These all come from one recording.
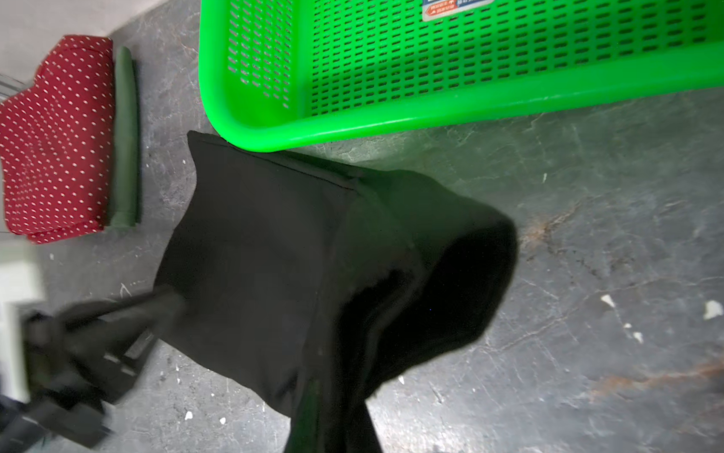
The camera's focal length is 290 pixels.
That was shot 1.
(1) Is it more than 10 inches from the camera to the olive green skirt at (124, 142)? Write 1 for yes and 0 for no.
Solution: 1
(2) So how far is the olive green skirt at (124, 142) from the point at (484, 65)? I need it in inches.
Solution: The distance is about 16.8 inches.
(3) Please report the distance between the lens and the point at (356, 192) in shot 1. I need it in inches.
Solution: Somewhere near 10.1 inches.
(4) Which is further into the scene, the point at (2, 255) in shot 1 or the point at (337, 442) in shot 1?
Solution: The point at (2, 255) in shot 1 is more distant.
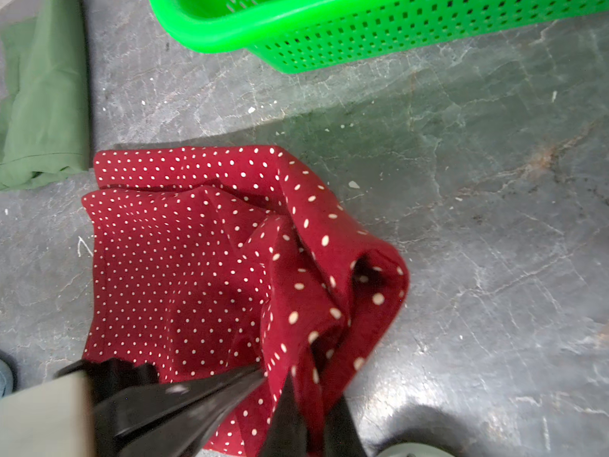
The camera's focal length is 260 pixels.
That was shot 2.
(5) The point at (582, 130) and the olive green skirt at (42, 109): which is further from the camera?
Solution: The olive green skirt at (42, 109) is farther.
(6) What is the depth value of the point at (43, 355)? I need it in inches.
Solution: Approximately 14.7 inches.
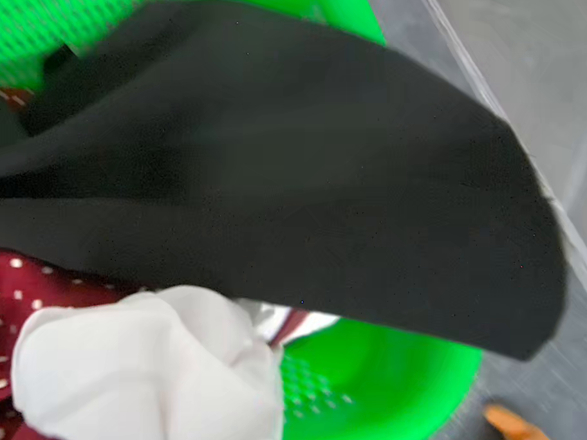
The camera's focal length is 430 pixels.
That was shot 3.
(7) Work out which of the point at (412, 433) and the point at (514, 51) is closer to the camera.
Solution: The point at (412, 433) is the nearer one.
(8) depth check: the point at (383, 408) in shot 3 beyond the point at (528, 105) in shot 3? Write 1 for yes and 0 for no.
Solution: 0
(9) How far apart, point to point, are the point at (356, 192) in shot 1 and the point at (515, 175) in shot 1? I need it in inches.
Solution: It comes to 4.9 inches.
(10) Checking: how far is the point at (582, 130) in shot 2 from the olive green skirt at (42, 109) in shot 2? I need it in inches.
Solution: About 20.4 inches.
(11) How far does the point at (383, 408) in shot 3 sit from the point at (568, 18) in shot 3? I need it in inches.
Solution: ~11.4 inches
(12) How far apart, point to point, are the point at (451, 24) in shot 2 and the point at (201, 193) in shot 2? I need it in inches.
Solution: Estimated: 9.3 inches.
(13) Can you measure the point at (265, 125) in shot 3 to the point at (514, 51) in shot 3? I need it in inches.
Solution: Looks like 11.3 inches.
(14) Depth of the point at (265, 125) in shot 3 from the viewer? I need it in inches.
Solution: About 7.3 inches from the camera.
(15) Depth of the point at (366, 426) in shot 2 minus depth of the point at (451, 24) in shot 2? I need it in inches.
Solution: Depth difference is 1.6 inches.
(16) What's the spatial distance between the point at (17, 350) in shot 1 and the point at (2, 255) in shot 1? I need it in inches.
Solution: About 2.1 inches apart.
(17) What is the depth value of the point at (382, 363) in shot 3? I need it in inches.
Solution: About 8.4 inches from the camera.
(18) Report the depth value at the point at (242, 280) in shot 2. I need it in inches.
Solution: The camera is 9.9 inches from the point at (242, 280) in shot 2.
